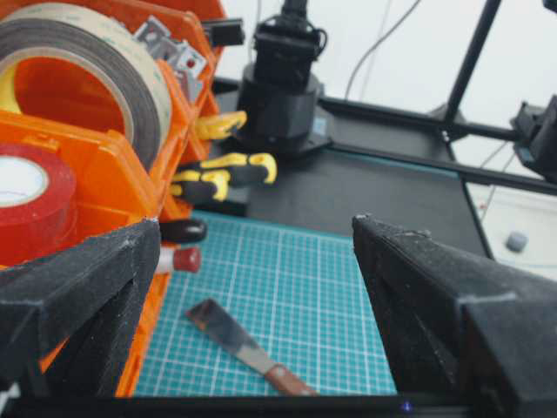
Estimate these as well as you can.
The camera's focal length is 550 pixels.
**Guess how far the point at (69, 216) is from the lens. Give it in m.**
Roughly 0.254 meters.

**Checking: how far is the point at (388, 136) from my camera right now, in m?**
Roughly 1.010 meters.

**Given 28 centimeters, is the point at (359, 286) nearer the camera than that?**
No.

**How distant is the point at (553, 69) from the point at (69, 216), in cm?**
Roughly 213.9 centimeters.

